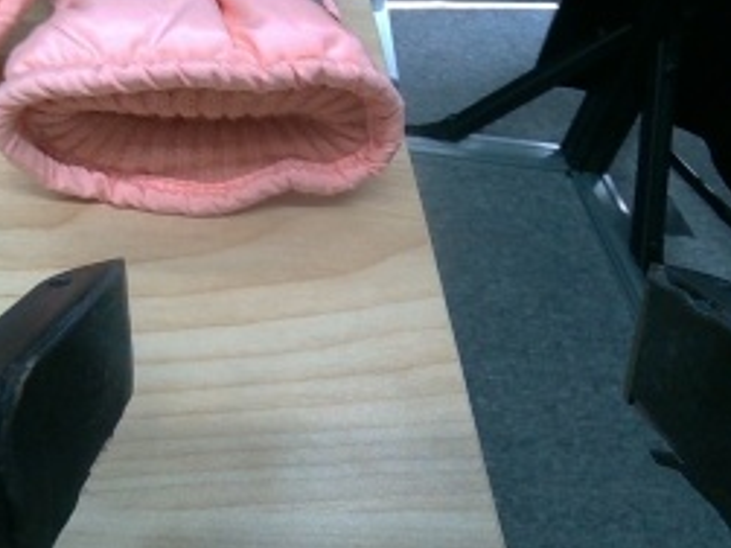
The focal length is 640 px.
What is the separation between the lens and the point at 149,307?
0.146 meters

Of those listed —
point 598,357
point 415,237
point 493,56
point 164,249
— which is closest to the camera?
point 164,249

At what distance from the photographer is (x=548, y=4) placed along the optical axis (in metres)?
1.930

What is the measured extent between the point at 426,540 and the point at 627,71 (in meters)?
1.207

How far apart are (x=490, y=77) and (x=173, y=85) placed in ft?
4.888

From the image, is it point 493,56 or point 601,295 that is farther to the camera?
point 493,56

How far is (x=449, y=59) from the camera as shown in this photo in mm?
1548

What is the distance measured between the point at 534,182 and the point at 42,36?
47.90 inches

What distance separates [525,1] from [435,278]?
1.970 m

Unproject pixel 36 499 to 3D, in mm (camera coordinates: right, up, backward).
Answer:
(-35, -24, -65)

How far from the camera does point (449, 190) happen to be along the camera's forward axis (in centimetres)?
120.5

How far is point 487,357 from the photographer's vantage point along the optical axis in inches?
37.41

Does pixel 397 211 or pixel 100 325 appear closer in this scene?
pixel 100 325

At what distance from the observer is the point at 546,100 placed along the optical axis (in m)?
1.496

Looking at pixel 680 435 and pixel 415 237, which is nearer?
pixel 680 435

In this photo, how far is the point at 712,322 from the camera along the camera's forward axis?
0.080m

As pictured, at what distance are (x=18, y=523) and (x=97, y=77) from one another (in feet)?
0.330

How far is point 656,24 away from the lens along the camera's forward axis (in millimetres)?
1099

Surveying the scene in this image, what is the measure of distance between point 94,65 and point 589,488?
843 mm

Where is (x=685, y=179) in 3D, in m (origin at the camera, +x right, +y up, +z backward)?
(0.677, 0.201, -1.393)

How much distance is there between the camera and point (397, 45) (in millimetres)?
1551

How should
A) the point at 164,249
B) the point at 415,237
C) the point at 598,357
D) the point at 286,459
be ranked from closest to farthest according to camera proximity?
the point at 286,459, the point at 164,249, the point at 415,237, the point at 598,357

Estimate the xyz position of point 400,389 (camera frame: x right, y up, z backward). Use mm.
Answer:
(8, -26, -145)
